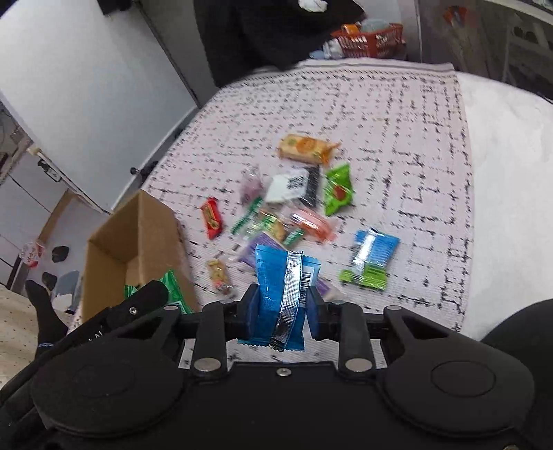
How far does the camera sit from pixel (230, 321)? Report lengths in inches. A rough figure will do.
4
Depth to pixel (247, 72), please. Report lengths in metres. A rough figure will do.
0.61
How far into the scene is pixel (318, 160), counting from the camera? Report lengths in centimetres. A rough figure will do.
35
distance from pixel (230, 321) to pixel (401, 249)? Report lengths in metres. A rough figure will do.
0.22
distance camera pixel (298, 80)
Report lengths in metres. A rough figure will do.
0.52
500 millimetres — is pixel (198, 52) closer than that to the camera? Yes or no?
No.
